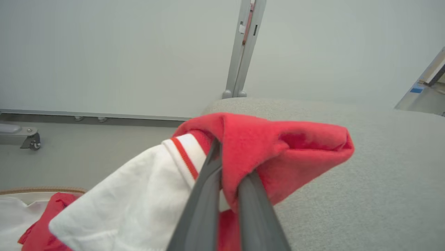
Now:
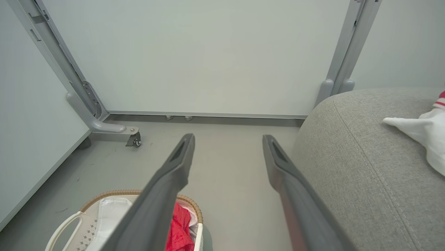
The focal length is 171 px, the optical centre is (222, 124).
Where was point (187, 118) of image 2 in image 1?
[100, 119]
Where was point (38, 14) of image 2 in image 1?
out of view
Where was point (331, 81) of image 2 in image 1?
[229, 92]
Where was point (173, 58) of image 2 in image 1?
[82, 57]
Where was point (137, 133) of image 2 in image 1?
[36, 134]
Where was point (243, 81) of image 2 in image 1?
[157, 85]
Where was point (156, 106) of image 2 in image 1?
[62, 105]
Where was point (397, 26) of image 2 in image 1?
[269, 55]
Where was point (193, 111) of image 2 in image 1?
[107, 111]
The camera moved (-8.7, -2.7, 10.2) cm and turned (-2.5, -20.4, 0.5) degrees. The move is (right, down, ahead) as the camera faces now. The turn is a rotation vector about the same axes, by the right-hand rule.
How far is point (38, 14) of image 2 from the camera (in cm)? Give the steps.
In image 1: out of view, so can't triangulate
Depth by eye ≈ 51.4 cm
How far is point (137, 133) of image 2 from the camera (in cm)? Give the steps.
In image 1: (36, 134)
Lens distortion: too large to triangulate
Depth by eye ≈ 70.5 cm
